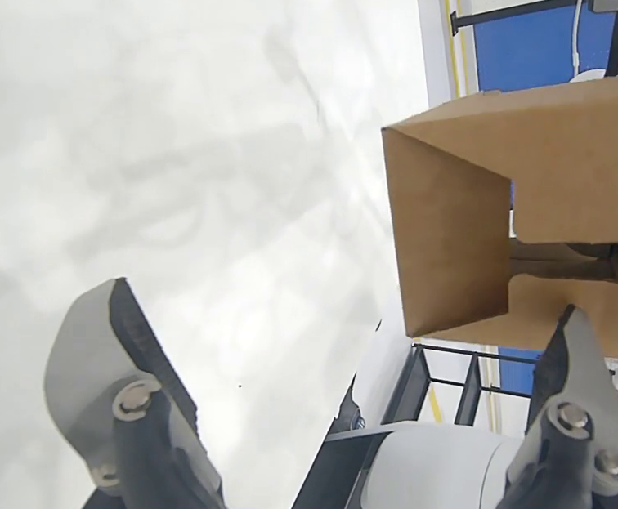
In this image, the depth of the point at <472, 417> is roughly 196 cm.
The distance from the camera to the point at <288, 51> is 35 cm.
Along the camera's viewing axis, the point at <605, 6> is 19 cm out.
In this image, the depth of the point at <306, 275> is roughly 39 cm.
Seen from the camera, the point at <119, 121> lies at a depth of 23 cm.
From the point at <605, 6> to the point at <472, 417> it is 217 cm.
